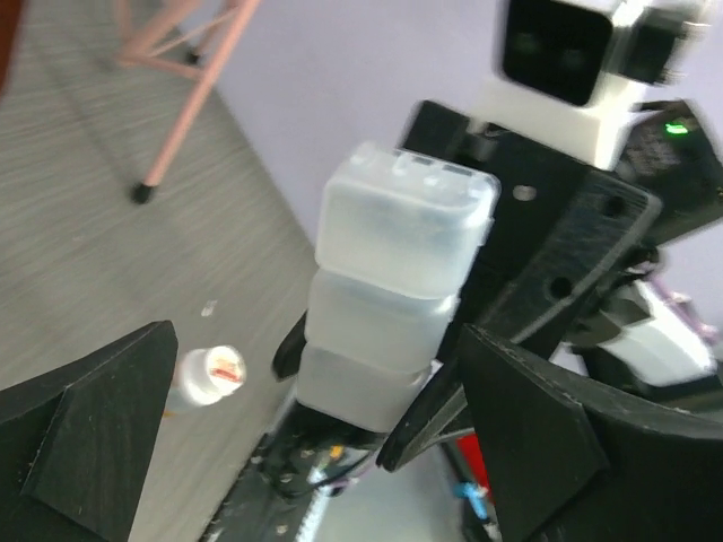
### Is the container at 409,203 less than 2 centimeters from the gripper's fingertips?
no

